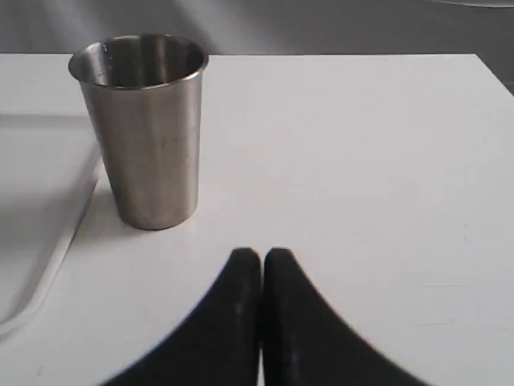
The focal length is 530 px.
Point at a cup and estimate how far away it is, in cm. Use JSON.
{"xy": [144, 129], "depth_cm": 33.0}
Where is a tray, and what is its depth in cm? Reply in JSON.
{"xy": [27, 259], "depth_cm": 35.1}
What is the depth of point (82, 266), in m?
0.35
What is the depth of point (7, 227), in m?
0.38
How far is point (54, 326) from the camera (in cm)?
30.8
